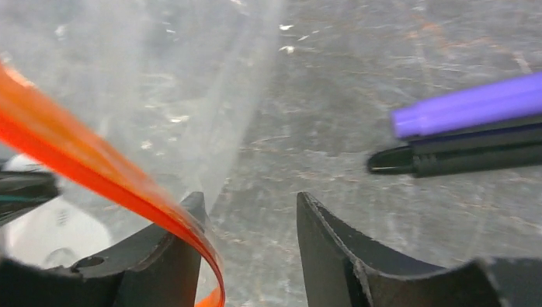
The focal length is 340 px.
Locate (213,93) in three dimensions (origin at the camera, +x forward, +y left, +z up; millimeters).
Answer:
(342, 60, 61)

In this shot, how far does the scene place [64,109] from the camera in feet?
1.196

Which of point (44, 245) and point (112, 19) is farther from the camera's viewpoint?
point (112, 19)

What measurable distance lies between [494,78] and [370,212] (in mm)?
161

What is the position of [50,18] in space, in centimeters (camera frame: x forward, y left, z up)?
(39.1, 26.6, 16.3)

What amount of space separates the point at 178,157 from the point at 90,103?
12.4 centimetres

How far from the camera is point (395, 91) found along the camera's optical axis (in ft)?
1.039

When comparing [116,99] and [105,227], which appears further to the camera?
[116,99]

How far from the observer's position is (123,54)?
366mm

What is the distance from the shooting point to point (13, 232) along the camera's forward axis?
0.346 metres

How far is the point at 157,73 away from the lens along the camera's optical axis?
356 millimetres

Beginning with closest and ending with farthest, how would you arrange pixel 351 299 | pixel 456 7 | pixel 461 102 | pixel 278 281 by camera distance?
pixel 351 299
pixel 461 102
pixel 278 281
pixel 456 7

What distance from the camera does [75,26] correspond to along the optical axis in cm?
38.3

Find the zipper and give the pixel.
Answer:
[66,140]

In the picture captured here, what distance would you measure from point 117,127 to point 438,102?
309 mm

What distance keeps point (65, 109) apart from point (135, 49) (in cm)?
10.4

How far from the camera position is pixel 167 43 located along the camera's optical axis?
361mm

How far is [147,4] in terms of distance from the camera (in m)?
0.374
